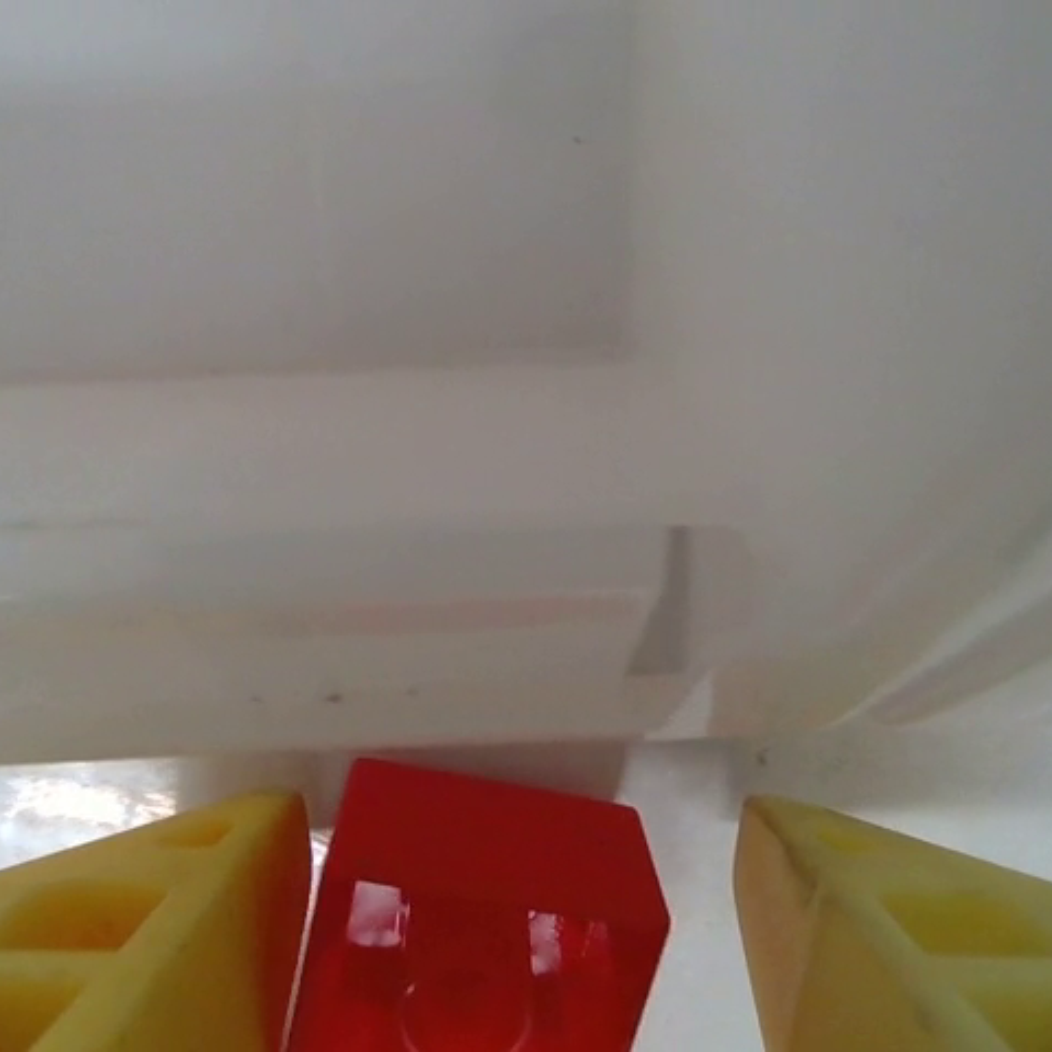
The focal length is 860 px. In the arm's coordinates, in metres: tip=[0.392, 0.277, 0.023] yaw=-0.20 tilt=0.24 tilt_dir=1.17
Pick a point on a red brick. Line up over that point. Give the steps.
Red brick: at (476, 921)
Where the gripper would land: (527, 833)
Gap right in the picture ≈ -0.005 m
Gap up in the picture ≈ 0.000 m
Picture right, in the arm's axes = (cos(yaw), sin(yaw)) = (cos(-0.20), sin(-0.20)) = (0.980, -0.199)
Picture up, in the arm's axes = (-sin(yaw), cos(yaw)) = (0.199, 0.980)
Move = gap right * picture right + gap up * picture up = -0.005 * (0.980, -0.199) + 0.000 * (0.199, 0.980) = (-0.005, 0.001) m
New position = tip + move = (0.392, 0.277) + (-0.005, 0.001) = (0.387, 0.278) m
Distance to move = sqrt((-0.005)^2 + 0.001^2) = 0.005 m
Lined up to begin with (within 0.02 m)? 0.005 < 0.02, so yes
